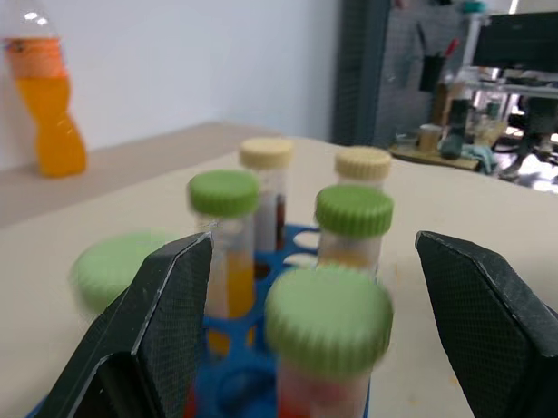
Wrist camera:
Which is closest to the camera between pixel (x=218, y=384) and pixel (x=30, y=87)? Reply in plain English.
That would be pixel (x=218, y=384).
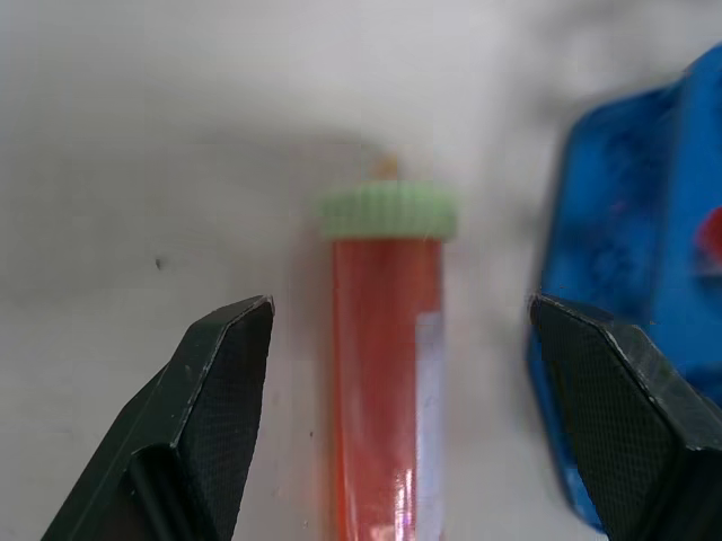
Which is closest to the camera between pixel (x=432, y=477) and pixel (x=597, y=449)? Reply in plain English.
That would be pixel (x=597, y=449).
